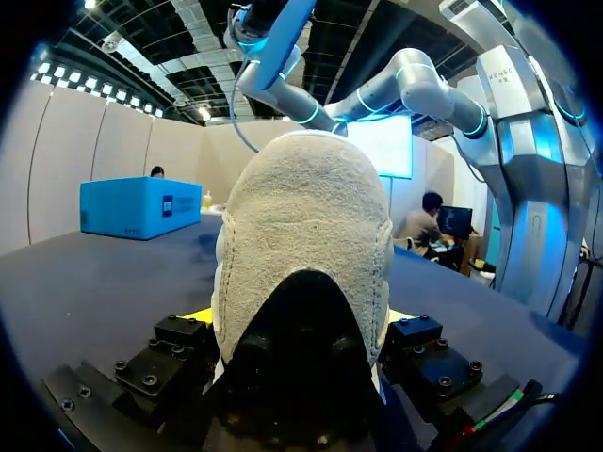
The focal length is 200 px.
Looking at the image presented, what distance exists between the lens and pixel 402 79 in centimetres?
32.8

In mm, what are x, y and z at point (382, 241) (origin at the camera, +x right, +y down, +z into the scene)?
(30, 4, 69)

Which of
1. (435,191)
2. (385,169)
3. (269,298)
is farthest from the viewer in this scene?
(435,191)

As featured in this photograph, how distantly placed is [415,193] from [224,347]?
8.155ft

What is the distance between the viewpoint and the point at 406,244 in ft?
5.56

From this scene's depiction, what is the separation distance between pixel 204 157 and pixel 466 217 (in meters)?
3.43

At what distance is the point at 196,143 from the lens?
7.762 ft

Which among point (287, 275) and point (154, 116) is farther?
point (154, 116)

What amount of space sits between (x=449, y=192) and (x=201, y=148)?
12.227ft

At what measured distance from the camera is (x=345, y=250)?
0.215 ft

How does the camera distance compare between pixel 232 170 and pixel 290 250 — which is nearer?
pixel 290 250

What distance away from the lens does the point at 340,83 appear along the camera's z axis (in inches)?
141.87

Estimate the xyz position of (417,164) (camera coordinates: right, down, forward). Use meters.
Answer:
(1.465, -0.826, 2.072)

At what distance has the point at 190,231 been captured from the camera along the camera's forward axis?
50.2cm

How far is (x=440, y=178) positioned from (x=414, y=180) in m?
0.65

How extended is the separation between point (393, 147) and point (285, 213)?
193.6cm

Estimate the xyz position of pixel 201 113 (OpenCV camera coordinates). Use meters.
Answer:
(-2.765, -3.276, 4.365)

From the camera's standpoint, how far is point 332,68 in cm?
328.2

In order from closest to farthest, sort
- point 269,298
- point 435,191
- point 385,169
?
1. point 269,298
2. point 385,169
3. point 435,191

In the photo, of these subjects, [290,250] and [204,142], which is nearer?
[290,250]

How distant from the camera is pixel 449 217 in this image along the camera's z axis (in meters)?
1.97

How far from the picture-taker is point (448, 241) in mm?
1938

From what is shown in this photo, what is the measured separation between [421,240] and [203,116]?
577.9 cm
